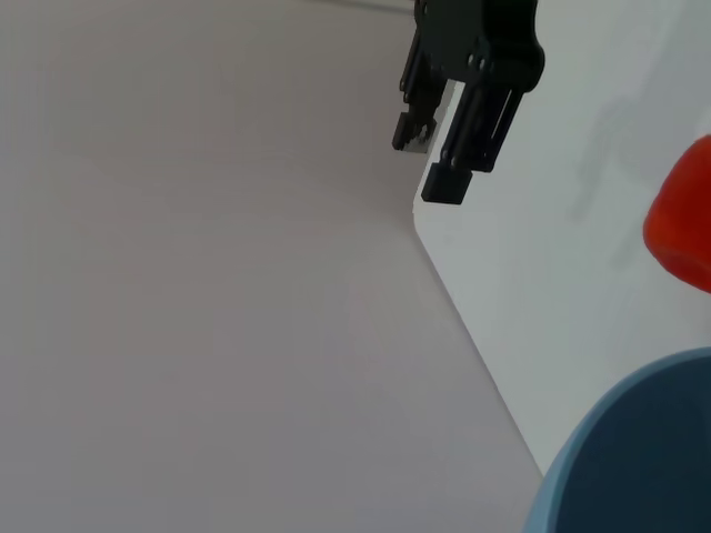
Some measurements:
- more distant: the spot at (686, 239) or the spot at (674, 98): the spot at (674, 98)
- more distant: the spot at (61, 168) or the spot at (412, 400): the spot at (61, 168)
- more distant: the spot at (212, 378) or the spot at (56, 471): the spot at (212, 378)
- lens-to-spot at (23, 99) distance: 682 mm
- dist the spot at (212, 378) to the spot at (674, 98): 347 mm
